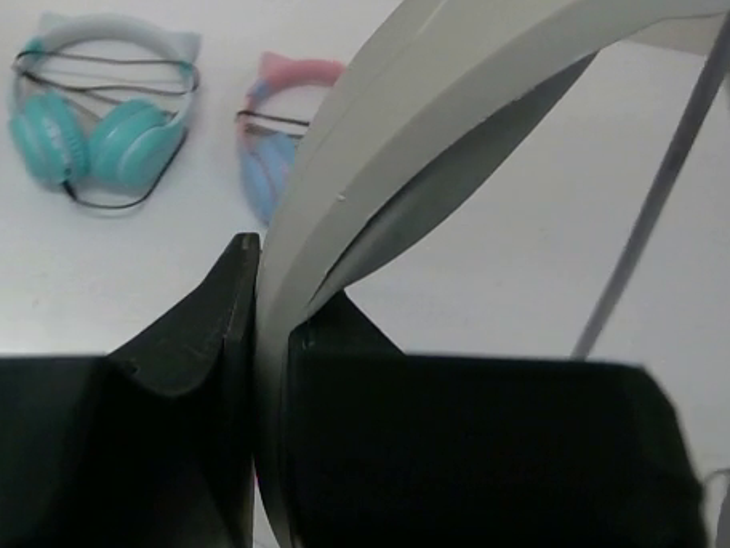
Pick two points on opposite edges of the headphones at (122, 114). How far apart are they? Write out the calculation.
Physical span ≈ 17.5 cm
Edge pixels: (13, 89), (187, 130)
Span in the image = √((187 - 13)² + (130 - 89)²) = 179 px
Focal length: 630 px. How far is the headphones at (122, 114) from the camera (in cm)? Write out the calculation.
Depth = focal length × physical span / span in the image = 630 × 17.5 / 179 = 61.6 cm
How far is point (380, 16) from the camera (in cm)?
77.2
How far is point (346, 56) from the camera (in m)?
0.74
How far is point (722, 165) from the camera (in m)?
0.79
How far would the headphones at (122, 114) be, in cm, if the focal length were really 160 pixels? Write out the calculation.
Depth = focal length × physical span / span in the image = 160 × 17.5 / 179 = 15.6 cm
